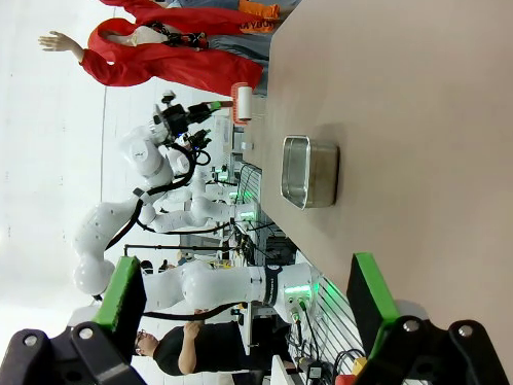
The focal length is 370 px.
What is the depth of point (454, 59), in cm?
32.4
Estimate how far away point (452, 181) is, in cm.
32.7
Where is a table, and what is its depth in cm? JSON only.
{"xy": [437, 65], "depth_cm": 35.3}
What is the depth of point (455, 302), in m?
0.300
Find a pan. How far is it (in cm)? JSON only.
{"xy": [309, 171], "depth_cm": 59.6}
